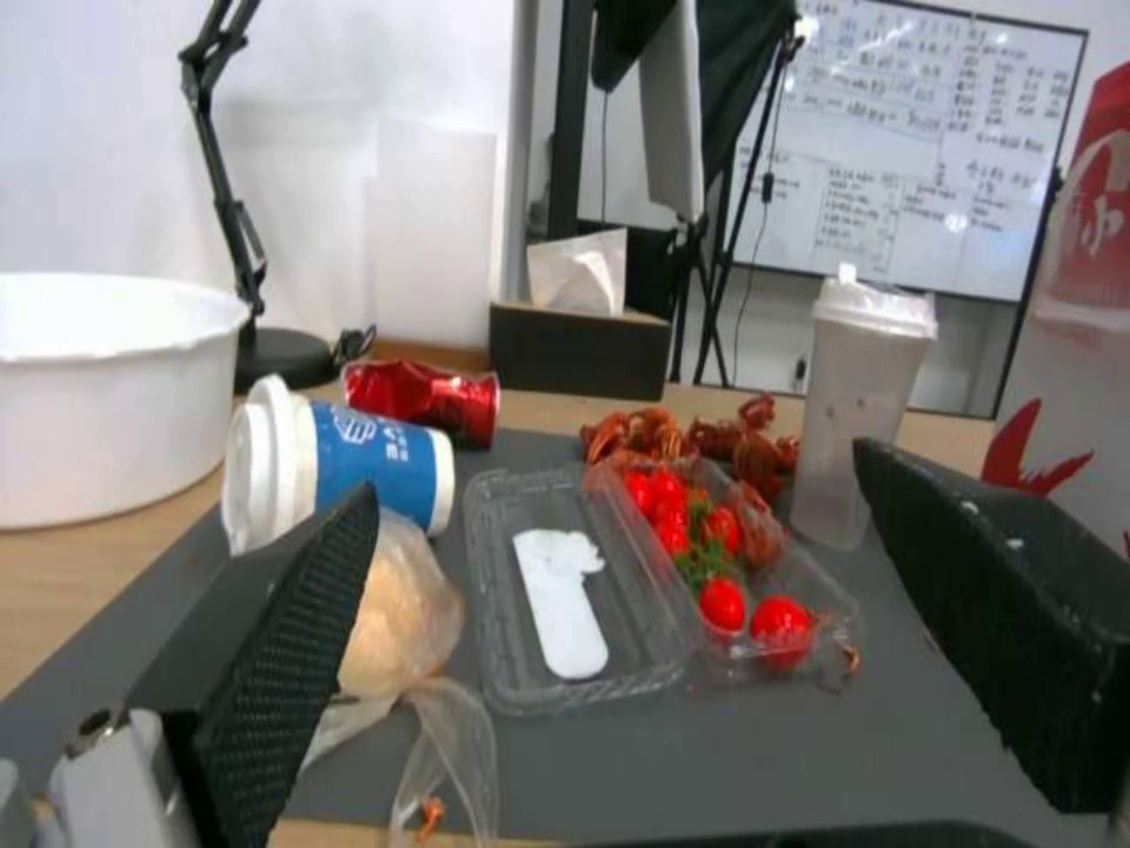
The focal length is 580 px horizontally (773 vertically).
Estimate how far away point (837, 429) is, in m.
0.434
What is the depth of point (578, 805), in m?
0.237
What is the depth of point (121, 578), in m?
0.331
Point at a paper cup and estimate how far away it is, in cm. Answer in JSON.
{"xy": [341, 464], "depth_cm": 32.7}
